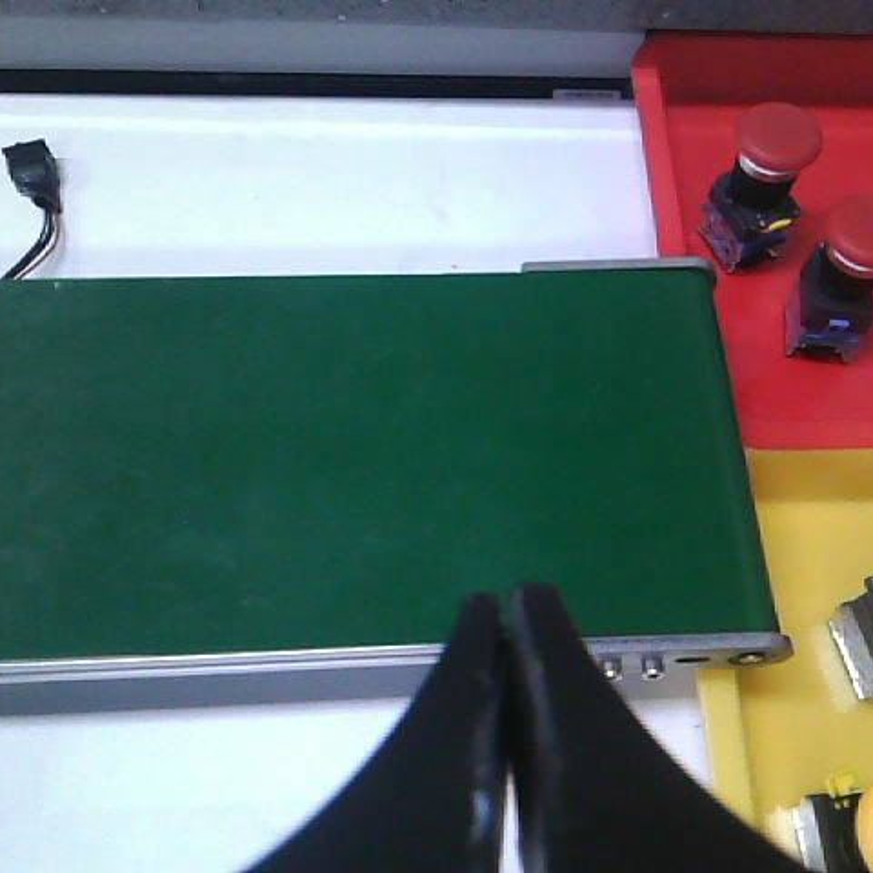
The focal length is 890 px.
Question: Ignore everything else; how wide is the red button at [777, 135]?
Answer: 4 centimetres

